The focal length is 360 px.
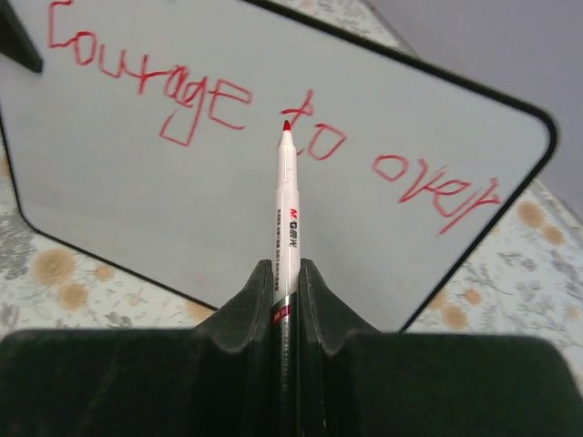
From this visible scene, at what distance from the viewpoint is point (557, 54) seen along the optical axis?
0.451 meters

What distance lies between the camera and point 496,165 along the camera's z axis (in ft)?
0.732

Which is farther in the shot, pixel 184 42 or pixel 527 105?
pixel 184 42

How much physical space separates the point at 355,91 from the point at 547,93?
16.18 inches

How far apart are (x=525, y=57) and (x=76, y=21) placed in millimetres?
533

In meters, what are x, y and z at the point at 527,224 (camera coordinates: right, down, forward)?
(0.326, 0.003, 0.490)

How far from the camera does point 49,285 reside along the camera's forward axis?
1.244ft

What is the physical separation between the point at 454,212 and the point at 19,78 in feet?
1.164

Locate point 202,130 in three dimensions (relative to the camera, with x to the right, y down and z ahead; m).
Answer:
(-0.067, -0.070, 0.270)

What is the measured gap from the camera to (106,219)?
0.356 m

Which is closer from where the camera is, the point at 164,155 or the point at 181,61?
the point at 181,61

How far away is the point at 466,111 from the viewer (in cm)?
21.1

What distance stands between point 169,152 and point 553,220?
51.5 centimetres

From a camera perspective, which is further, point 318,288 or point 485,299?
point 485,299

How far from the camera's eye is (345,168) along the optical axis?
0.835 ft

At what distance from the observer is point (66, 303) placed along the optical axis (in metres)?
0.375

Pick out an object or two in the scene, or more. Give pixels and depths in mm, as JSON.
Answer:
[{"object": "marker", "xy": [288, 209], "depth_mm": 131}]

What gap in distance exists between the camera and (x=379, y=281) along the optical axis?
0.305m
